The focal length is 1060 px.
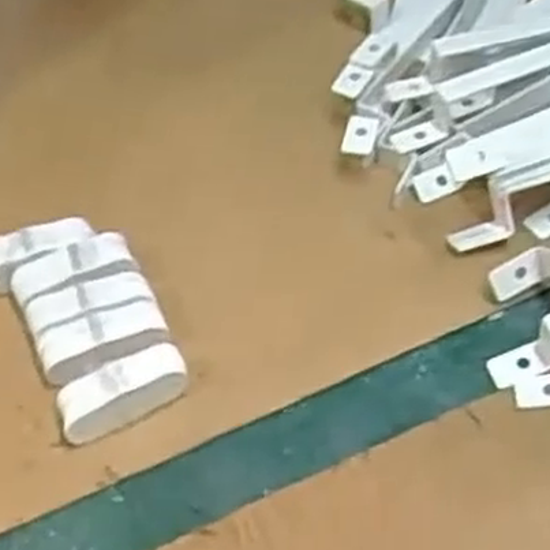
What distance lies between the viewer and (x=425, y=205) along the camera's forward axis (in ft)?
2.337

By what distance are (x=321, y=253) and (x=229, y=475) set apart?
16.9cm

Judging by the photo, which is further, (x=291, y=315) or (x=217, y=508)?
(x=291, y=315)

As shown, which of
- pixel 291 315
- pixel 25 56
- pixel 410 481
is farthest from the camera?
pixel 25 56

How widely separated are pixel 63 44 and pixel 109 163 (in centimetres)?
15.6

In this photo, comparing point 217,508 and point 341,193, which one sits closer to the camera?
point 217,508

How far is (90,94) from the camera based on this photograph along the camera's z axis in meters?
0.838

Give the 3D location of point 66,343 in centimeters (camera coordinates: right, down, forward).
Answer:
(-12.4, 4.1, 63.3)

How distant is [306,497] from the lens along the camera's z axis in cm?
57.6

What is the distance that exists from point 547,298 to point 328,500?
0.631 ft

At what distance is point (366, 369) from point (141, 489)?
0.151 m

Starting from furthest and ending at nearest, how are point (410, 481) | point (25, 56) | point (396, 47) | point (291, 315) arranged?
1. point (25, 56)
2. point (396, 47)
3. point (291, 315)
4. point (410, 481)

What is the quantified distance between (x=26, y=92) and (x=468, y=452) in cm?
46.7

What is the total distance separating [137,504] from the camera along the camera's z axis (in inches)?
23.31

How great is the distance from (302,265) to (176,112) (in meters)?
0.189

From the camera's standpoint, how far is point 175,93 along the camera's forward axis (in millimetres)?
826

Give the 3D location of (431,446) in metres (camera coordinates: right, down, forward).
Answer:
(0.088, 0.097, 0.591)

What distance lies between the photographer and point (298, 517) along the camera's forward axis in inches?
22.34

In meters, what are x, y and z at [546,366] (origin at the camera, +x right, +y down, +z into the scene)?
(0.160, 0.054, 0.621)

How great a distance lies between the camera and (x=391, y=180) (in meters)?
0.719

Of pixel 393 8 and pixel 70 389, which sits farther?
pixel 393 8

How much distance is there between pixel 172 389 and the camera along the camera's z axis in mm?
623

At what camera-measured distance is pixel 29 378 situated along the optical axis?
64.6 centimetres
